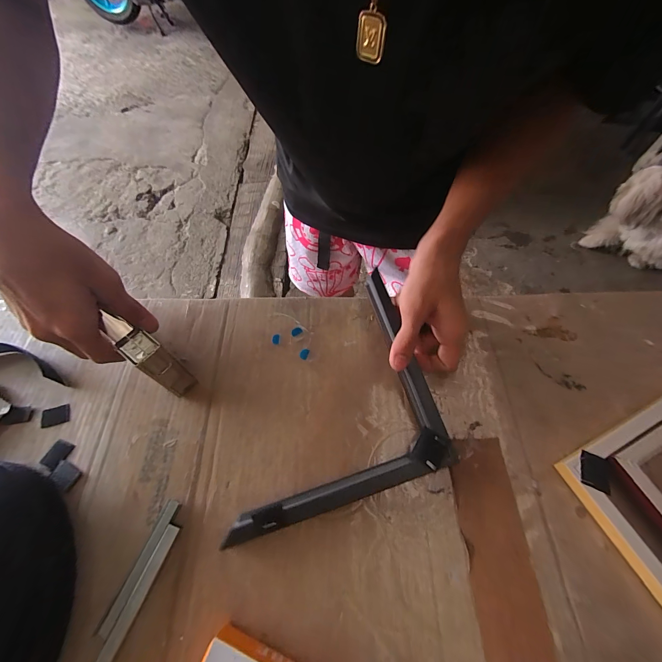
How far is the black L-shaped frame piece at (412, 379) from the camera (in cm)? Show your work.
Edge pixels: (375, 271), (222, 550)
Actual span ≈ 29.3 cm
Apparent span = √((375 − 222)² + (550 − 271)²) = 318 px
Focal length ≈ 300 px
Depth = focal length × actual span ÷ apparent span = 300 × 29.3 ÷ 318 = 27.6 cm
